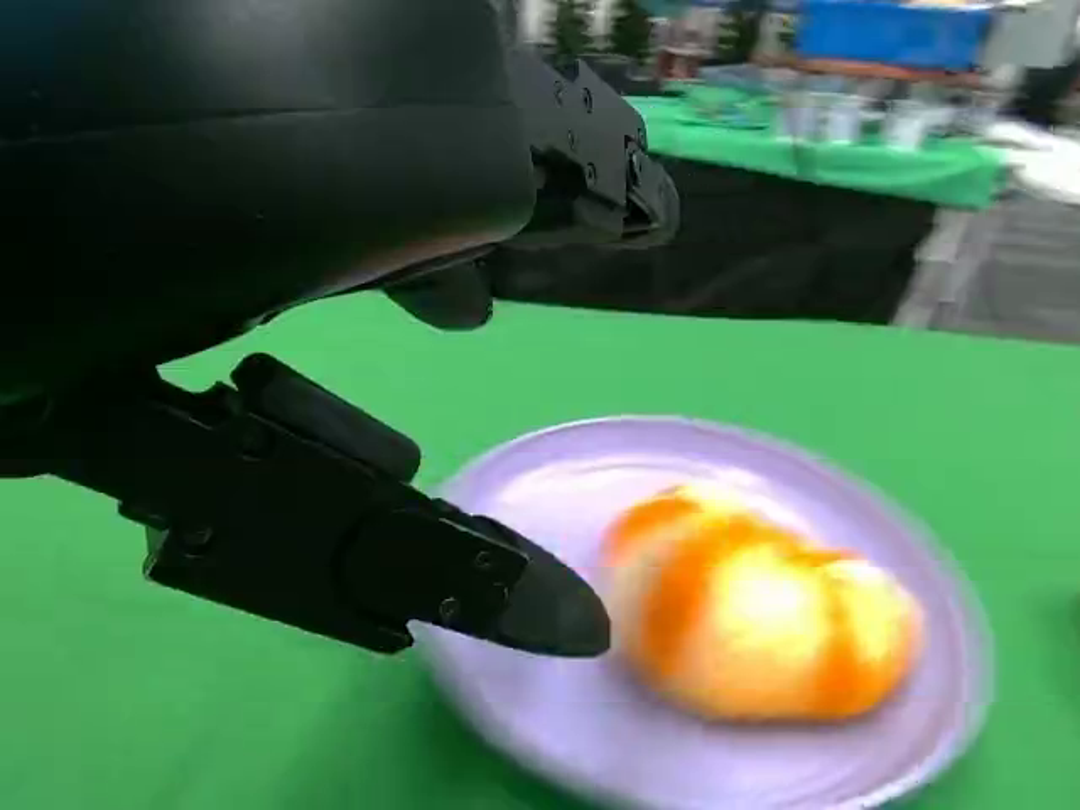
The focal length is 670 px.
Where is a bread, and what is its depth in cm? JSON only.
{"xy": [748, 623], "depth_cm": 19.7}
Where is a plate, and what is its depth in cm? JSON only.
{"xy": [576, 721], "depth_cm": 20.3}
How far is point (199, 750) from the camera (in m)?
0.188
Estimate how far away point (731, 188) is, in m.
0.896
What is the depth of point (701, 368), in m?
0.441
